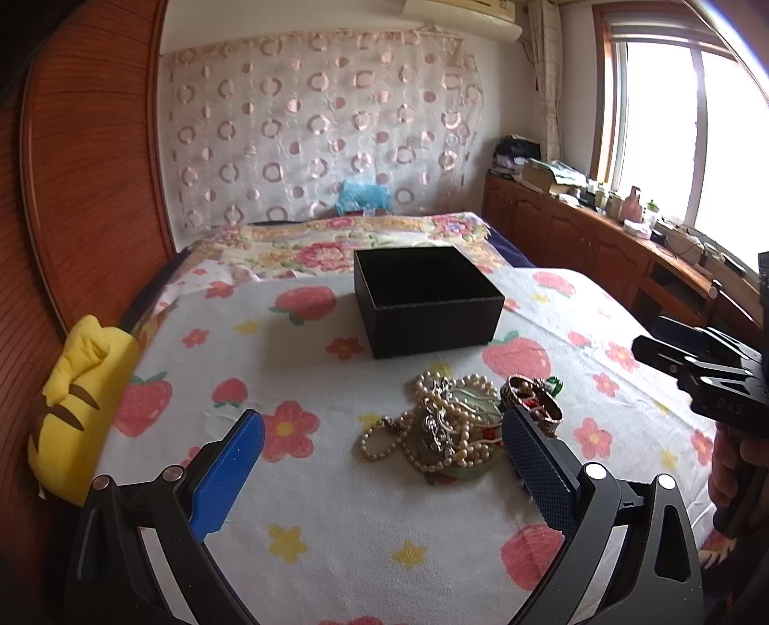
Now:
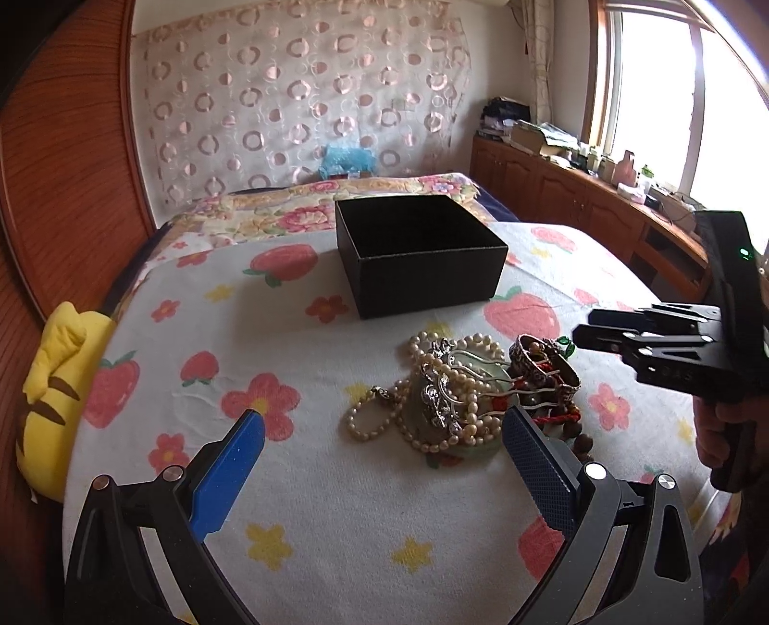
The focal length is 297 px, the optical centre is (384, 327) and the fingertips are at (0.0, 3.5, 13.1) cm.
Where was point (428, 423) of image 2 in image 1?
[427, 448]
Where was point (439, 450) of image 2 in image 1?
[435, 470]
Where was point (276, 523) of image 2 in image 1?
[295, 525]
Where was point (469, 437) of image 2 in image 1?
[461, 460]
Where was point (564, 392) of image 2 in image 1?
[546, 425]
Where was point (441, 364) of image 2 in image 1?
[440, 399]
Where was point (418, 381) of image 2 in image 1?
[421, 413]
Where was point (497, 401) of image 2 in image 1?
[487, 431]
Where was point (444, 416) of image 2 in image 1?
[440, 442]
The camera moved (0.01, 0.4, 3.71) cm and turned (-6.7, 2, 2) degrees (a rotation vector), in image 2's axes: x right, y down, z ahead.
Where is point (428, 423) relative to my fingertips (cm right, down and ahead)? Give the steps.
Same point in image 1: (427, 448)
Lens distortion: too large to triangulate
Estimated depth ≈ 16.5 cm
Right of the camera ≈ 2.6 cm
Down from the camera ≈ 5.6 cm
Offset = (right, down, depth) - fingertips = (2.6, 5.6, 16.5) - (0.0, 3.5, 13.1) = (2.6, 2.1, 3.4) cm
Would the fingertips close on that exact spot? no
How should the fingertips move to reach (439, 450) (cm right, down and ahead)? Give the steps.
Same point in image 1: (435, 470)
Lens distortion: too large to triangulate
Estimated depth ≈ 16.0 cm
Right of the camera ≈ 3.2 cm
Down from the camera ≈ 7.2 cm
Offset = (right, down, depth) - fingertips = (3.2, 7.2, 16.0) - (0.0, 3.5, 13.1) = (3.2, 3.7, 2.9) cm
Would the fingertips close on that exact spot? no
